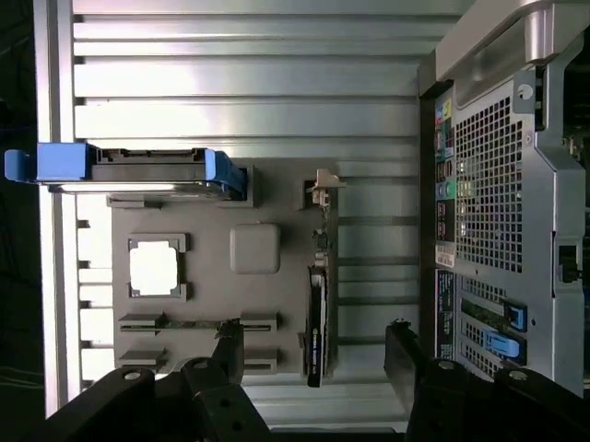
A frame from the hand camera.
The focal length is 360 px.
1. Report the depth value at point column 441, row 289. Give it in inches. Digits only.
13.6
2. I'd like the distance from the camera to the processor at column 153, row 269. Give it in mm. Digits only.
335
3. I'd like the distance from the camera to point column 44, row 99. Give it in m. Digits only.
0.353
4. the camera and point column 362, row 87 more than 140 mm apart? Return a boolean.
true
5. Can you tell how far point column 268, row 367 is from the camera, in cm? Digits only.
33.5
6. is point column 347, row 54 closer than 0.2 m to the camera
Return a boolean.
false
